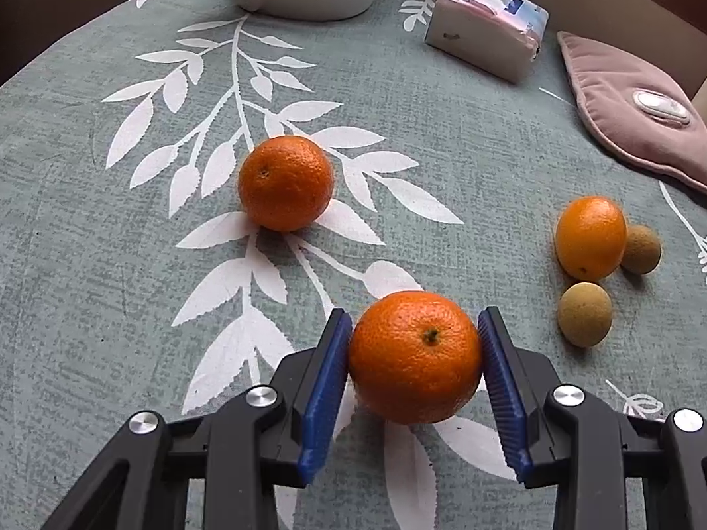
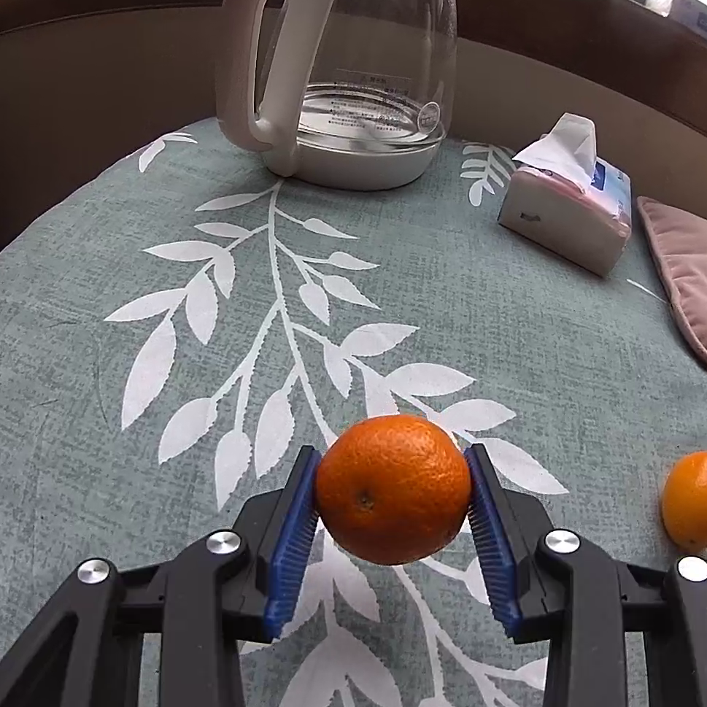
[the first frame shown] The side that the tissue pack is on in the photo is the right.
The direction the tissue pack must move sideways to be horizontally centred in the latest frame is left.
